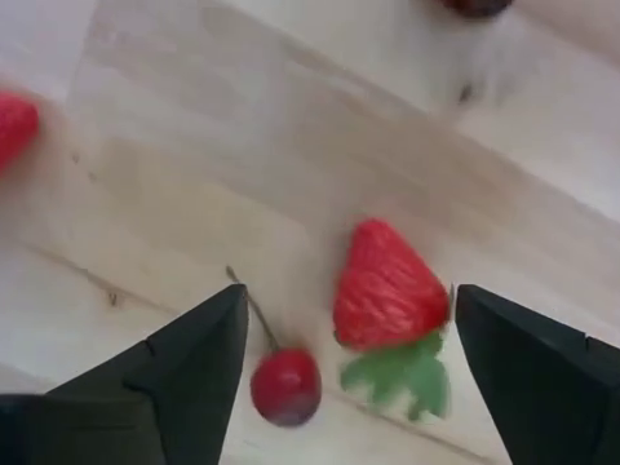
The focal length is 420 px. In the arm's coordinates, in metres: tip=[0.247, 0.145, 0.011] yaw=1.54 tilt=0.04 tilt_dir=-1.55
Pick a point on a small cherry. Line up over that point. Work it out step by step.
Small cherry: pixel (287, 385)
Where the gripper would land: (363, 302)
Error right in the image ~ -0.021 m
Error up in the image ~ -0.030 m
Image right, in the arm's axes = (cos(yaw), sin(yaw)) = (cos(1.54), sin(1.54)) = (0.031, 1.000)
Image up, in the arm's axes = (-sin(yaw), cos(yaw)) = (-1.000, 0.031)
Move = error right * image right + error up * image up = -0.021 * (0.031, 1.000) + (-0.030) * (-1.000, 0.031) = (0.029, -0.022) m
Goal = tip + move = (0.247, 0.145) + (0.029, -0.022) = (0.276, 0.123) m
Length of the move = sqrt(0.029**2 + (-0.022)**2) = 0.036 m
Lined up before moving (within 0.02 m)? 0.036 >= 0.02, so no
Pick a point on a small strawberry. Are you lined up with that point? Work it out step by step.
Small strawberry: pixel (393, 297)
Where the gripper would land: (363, 302)
Error right in the image ~ 0.007 m
Error up in the image ~ 0.002 m
Image right, in the arm's axes = (cos(yaw), sin(yaw)) = (cos(1.54), sin(1.54)) = (0.031, 1.000)
Image up, in the arm's axes = (-sin(yaw), cos(yaw)) = (-1.000, 0.031)
Move = error right * image right + error up * image up = 0.007 * (0.031, 1.000) + 0.002 * (-1.000, 0.031) = (-0.002, 0.007) m
Goal = tip + move = (0.247, 0.145) + (-0.002, 0.007) = (0.245, 0.152) m
Length of the move = sqrt((-0.002)**2 + 0.007**2) = 0.007 m
Lined up (within 0.02 m)? 0.007 < 0.02, so yes
